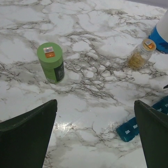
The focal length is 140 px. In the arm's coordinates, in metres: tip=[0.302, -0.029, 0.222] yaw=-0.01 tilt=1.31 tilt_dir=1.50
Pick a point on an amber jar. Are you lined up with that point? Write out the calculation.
Amber jar: at (142, 52)
Going straight down, the gripper lands at: (81, 128)
Gap right in the image ≈ 0.143 m
Gap up in the image ≈ 0.183 m
Image right, in the arm's axes = (cos(yaw), sin(yaw)) = (cos(-0.01), sin(-0.01)) = (1.000, -0.010)
Image up, in the arm's axes = (-sin(yaw), cos(yaw)) = (0.010, 1.000)
Move = gap right × image right + gap up × image up = 0.143 × (1.000, -0.010) + 0.183 × (0.010, 1.000) = (0.145, 0.182) m
Target = tip + move = (0.302, -0.029) + (0.145, 0.182) = (0.447, 0.153) m
Length of the move = √(0.145² + 0.182²) = 0.233 m
Lined up (within 0.02 m)? 0.233 ≥ 0.02, so no
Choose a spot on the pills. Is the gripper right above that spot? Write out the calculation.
Pills: at (136, 62)
Going straight down, the gripper lands at: (81, 128)
Gap right in the image ≈ 0.146 m
Gap up in the image ≈ 0.179 m
Image right, in the arm's axes = (cos(yaw), sin(yaw)) = (cos(-0.01), sin(-0.01)) = (1.000, -0.010)
Image up, in the arm's axes = (-sin(yaw), cos(yaw)) = (0.010, 1.000)
Move = gap right × image right + gap up × image up = 0.146 × (1.000, -0.010) + 0.179 × (0.010, 1.000) = (0.148, 0.178) m
Target = tip + move = (0.302, -0.029) + (0.148, 0.178) = (0.450, 0.149) m
Length of the move = √(0.148² + 0.178²) = 0.231 m
Lined up (within 0.02 m)? 0.231 ≥ 0.02, so no
